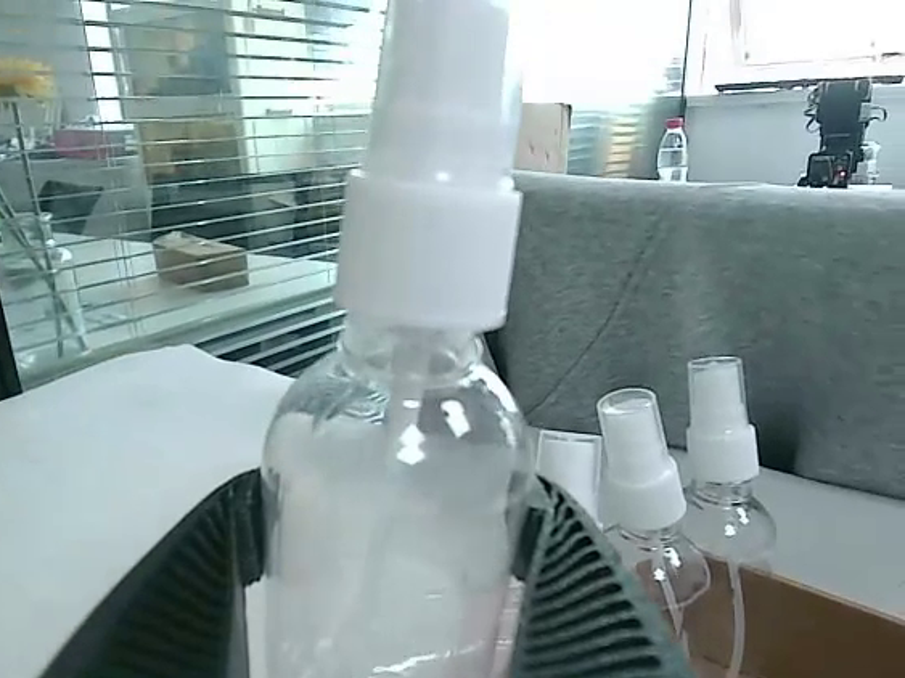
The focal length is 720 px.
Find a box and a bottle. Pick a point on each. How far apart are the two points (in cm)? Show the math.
Box: pixel (188, 261), depth ~ 90.1 cm
Bottle: pixel (399, 453), depth ~ 10.6 cm
Difference in the image plane ~ 31.5 cm
Depth difference = 90.1 - 10.6 = 79.5 cm
Distance = sqrt(difference in the image plane**2 + depth difference**2) = sqrt(31.5**2 + 79.5**2) = 85.5 cm
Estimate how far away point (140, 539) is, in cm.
44.8
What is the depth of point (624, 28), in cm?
166.7
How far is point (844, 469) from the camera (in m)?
0.425
